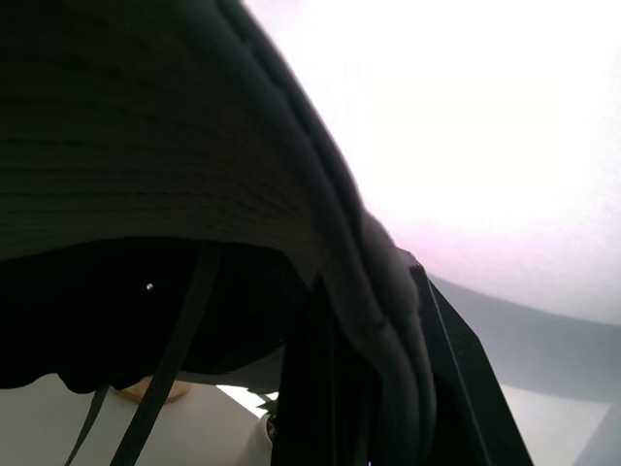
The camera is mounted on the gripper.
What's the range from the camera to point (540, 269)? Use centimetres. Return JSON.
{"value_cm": 51.1}
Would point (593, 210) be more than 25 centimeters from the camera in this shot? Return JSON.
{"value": true}
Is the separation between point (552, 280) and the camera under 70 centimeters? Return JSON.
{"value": true}
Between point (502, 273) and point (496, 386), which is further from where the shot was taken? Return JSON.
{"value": "point (502, 273)"}
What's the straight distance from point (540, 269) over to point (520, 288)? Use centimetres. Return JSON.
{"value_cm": 3.7}
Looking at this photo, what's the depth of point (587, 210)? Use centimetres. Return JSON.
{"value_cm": 47.7}
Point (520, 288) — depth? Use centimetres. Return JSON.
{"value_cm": 52.5}
